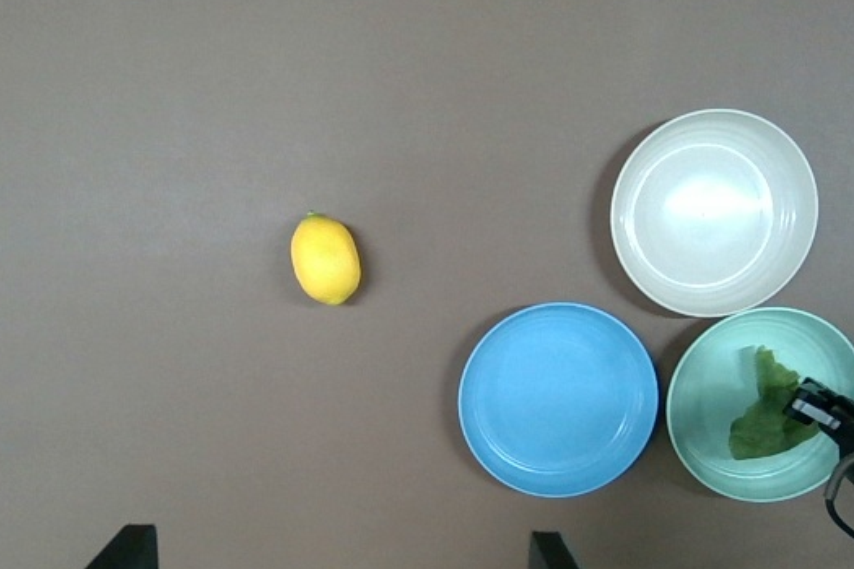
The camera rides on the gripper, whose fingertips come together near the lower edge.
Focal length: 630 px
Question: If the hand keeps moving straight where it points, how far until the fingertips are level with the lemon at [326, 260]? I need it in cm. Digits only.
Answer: 42.5

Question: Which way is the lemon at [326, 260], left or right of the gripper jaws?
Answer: left

